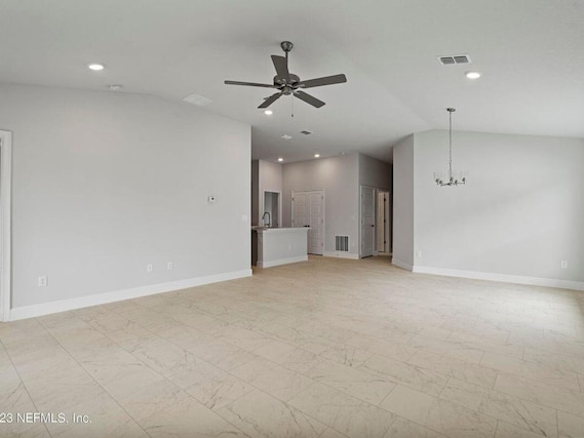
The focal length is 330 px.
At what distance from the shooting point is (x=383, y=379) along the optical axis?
8.19 ft

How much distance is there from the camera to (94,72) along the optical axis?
403 centimetres

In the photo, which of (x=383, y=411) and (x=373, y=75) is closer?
(x=383, y=411)

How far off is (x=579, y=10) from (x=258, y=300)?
4.45 meters

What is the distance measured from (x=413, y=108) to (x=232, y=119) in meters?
3.26

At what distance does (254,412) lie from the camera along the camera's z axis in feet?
6.91

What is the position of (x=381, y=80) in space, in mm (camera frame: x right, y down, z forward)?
(1167, -1806, 4324)

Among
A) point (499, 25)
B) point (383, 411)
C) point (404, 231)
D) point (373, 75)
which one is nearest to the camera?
point (383, 411)

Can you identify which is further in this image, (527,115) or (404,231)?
(404,231)

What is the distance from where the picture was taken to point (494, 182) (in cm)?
623

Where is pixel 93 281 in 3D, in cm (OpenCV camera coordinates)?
(-271, 86, 470)

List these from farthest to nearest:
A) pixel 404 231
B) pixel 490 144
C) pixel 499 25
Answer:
pixel 404 231
pixel 490 144
pixel 499 25

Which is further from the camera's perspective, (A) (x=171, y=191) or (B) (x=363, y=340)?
(A) (x=171, y=191)

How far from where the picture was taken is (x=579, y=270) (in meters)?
5.51

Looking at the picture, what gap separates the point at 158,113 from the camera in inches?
210

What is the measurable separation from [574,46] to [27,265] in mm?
6101

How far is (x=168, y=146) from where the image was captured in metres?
5.48

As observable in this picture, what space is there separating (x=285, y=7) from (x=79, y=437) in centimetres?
335

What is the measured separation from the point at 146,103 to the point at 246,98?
5.00 feet

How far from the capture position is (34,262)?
4222 mm

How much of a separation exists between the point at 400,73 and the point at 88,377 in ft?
14.2

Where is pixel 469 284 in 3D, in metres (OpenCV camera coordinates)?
(3.18, 1.18, 5.88)

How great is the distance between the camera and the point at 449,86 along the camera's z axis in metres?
4.18
